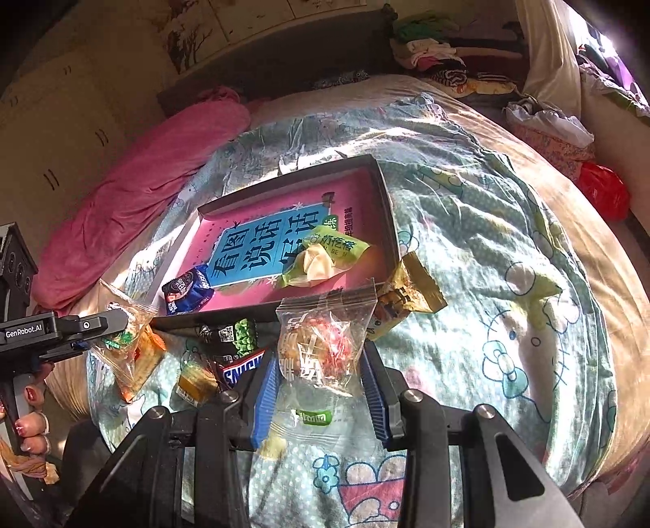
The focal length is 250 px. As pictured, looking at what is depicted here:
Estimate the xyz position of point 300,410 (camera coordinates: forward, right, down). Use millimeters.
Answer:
(101, -10, 56)

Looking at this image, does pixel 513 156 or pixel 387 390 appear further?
pixel 513 156

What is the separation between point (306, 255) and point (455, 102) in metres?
0.75

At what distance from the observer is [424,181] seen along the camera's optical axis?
0.907 ft

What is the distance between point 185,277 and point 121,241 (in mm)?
484

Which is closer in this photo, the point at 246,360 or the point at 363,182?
the point at 246,360

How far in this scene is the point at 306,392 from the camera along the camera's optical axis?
98mm

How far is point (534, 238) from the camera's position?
188 millimetres

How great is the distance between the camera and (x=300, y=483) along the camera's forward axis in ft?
0.45

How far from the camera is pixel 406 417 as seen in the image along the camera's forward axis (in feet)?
0.23

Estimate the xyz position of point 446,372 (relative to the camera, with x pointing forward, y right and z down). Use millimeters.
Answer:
(149, 85, 60)

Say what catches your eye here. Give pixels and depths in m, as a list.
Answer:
- green pea packet [235, 335]: 0.197 m
- pink quilt [142, 195]: 0.557 m
- gold packet [406, 296]: 0.144 m
- small yellow packet [196, 382]: 0.185 m
- shallow pink-bottomed box [227, 314]: 0.205 m
- blue Oreo packet [189, 291]: 0.248 m

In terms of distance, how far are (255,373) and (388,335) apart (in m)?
0.11

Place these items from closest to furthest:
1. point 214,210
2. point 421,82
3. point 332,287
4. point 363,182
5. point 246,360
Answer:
point 246,360
point 332,287
point 363,182
point 214,210
point 421,82

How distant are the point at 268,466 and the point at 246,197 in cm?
36.3

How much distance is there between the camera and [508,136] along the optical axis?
339 millimetres

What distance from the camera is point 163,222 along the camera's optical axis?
18.58 inches

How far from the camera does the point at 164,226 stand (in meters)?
0.47
